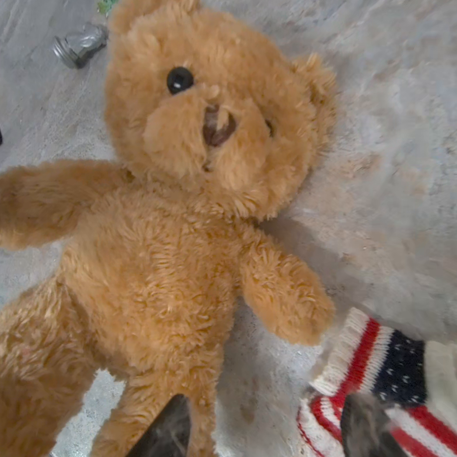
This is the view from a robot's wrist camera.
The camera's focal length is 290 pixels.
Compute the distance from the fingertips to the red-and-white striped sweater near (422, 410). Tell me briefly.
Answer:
Around 0.109 m to the red-and-white striped sweater near (422, 410).
